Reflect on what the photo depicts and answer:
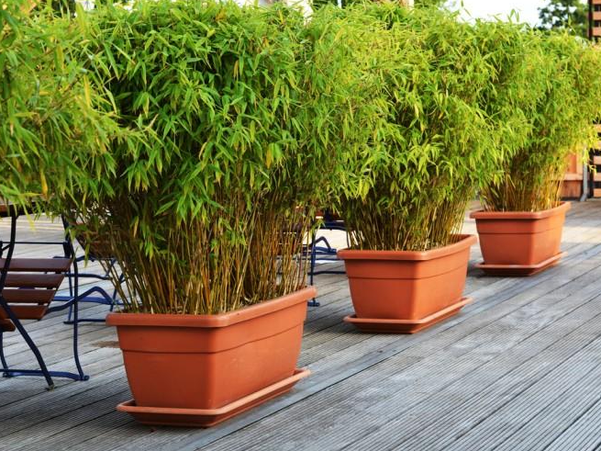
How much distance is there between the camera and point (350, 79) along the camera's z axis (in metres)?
6.79

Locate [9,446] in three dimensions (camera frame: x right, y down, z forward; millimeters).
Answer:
(-963, 732, 6029)

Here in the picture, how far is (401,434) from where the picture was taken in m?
6.15

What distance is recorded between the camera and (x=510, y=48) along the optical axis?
9946mm

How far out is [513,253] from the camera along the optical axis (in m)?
12.3

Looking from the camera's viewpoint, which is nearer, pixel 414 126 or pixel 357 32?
pixel 357 32

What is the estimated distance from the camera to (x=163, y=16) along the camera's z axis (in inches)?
239

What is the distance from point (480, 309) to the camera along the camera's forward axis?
33.8 ft

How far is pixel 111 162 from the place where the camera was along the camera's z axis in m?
5.34

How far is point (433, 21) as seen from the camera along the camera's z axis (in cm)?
923

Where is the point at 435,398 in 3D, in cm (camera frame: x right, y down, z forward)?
(51, 66, 696)

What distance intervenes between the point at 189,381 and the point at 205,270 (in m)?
0.39

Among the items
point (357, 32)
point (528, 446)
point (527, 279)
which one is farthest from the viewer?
point (527, 279)

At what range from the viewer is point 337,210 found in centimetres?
927

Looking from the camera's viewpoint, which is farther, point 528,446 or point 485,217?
point 485,217

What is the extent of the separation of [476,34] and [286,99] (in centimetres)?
365

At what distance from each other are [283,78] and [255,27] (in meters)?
0.22

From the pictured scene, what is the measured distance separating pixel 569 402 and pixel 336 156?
49.5 inches

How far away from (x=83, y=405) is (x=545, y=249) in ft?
20.7

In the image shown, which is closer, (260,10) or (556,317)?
(260,10)

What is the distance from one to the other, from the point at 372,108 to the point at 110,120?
2519 mm

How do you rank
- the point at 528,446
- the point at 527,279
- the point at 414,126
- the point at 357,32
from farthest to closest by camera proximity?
the point at 527,279, the point at 414,126, the point at 357,32, the point at 528,446

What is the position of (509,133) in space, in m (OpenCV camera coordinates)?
(1.13, -0.50, 9.88)
